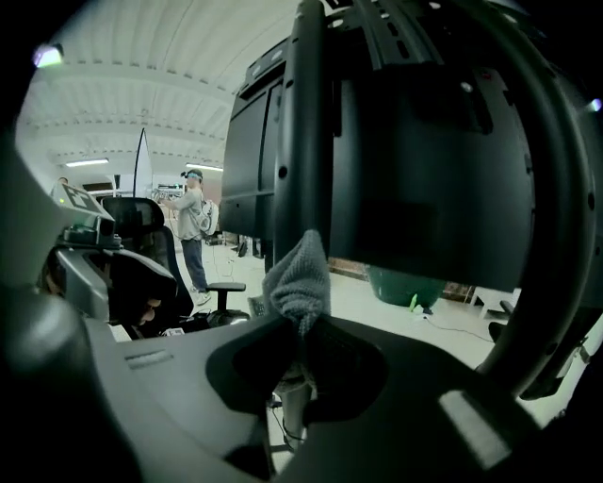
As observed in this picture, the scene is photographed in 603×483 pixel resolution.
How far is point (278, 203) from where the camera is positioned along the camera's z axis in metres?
0.12

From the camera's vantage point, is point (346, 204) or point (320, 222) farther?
point (346, 204)

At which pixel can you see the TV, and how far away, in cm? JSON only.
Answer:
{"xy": [425, 179], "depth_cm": 11.9}

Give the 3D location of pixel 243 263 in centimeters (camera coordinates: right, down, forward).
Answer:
(-137.0, 46.2, 309.1)

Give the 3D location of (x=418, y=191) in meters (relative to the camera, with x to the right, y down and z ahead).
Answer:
(0.126, -0.057, 0.125)

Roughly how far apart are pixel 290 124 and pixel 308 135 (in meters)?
0.02

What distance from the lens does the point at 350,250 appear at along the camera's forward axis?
182 mm

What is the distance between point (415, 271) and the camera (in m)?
0.14

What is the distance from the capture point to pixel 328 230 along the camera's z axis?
119 millimetres

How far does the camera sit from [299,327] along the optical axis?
0.304ft

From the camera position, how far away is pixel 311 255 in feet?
0.33

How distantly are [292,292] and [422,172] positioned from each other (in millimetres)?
181

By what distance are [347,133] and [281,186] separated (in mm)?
138

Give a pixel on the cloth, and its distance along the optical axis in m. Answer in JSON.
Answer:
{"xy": [300, 273], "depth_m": 0.101}

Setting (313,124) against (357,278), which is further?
(357,278)

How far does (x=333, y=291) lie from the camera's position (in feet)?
6.82

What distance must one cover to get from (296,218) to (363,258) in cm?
11.1

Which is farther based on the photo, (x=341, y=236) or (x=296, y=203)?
(x=341, y=236)

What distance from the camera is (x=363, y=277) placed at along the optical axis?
243.3 centimetres
